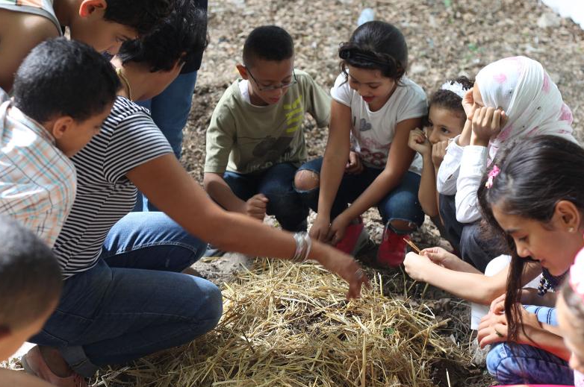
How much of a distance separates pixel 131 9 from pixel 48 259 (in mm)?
1286

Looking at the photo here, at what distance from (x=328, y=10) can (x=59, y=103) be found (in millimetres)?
5047

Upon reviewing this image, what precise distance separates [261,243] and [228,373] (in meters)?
0.61

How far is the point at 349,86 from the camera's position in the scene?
3.82 metres

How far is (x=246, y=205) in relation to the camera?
149 inches

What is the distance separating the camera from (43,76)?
216 cm

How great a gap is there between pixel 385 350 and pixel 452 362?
37 cm

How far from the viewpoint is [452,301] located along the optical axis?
3566 mm

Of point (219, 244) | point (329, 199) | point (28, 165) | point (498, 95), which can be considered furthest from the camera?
point (329, 199)

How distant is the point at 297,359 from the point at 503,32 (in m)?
4.41

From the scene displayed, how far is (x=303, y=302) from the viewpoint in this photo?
134 inches

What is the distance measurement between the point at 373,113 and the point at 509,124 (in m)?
0.79

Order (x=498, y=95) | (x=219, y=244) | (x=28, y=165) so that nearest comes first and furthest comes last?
(x=28, y=165) → (x=219, y=244) → (x=498, y=95)

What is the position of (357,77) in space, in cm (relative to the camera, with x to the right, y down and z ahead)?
(32, -58, 361)

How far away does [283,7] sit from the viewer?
6995 millimetres

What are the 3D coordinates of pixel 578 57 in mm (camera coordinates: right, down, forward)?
(2335, -1114, 5904)

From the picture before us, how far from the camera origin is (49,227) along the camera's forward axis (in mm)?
2212

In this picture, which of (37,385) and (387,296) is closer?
(37,385)

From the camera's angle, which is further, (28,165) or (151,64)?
(151,64)

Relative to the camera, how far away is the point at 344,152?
3.85 meters

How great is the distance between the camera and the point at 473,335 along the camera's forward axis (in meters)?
3.38

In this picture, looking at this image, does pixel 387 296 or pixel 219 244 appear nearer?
pixel 219 244

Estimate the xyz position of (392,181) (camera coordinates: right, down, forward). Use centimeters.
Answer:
(52, -6, 377)
